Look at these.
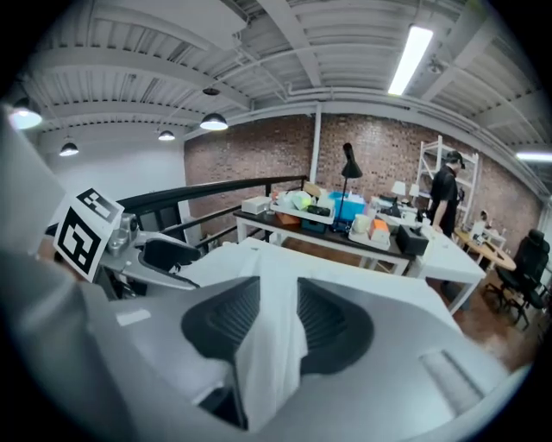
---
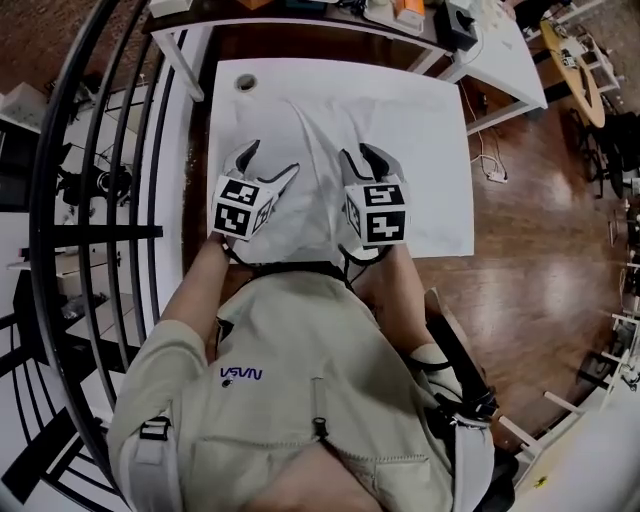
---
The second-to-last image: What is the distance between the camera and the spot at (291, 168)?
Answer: 2.91m
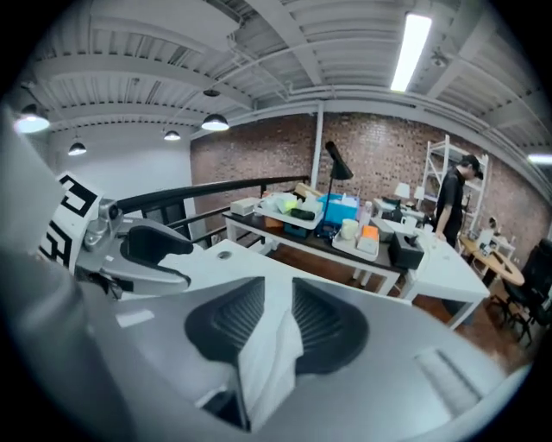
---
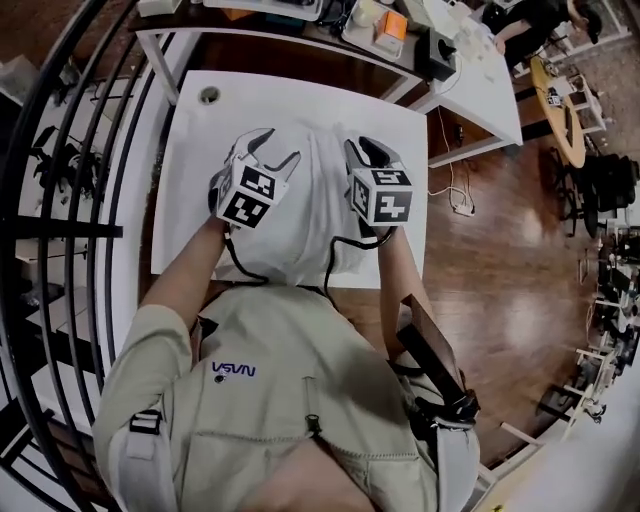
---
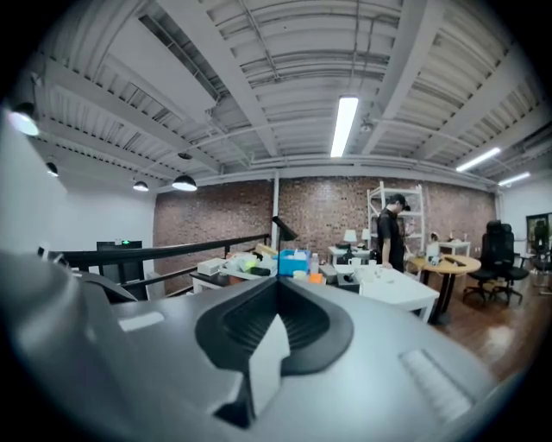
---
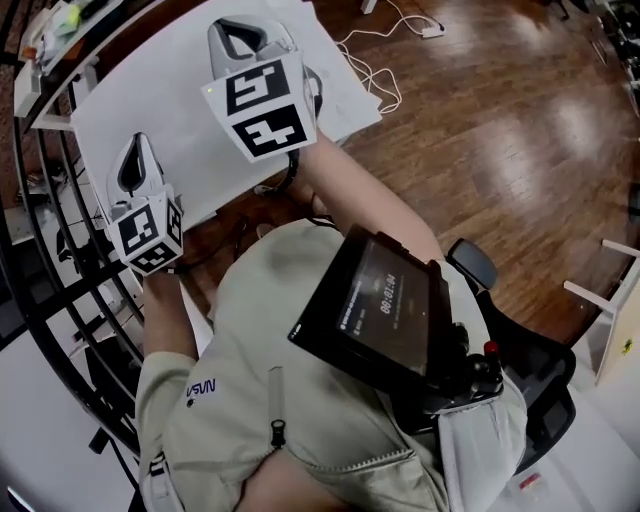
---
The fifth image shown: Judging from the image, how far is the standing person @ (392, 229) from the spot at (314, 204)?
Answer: 1.85m
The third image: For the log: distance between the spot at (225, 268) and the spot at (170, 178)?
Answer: 6.19m
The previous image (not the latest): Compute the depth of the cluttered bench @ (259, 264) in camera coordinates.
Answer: 0.92m
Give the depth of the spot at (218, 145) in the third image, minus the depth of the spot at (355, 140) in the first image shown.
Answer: 1.86m
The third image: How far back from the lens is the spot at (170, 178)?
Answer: 4.49m
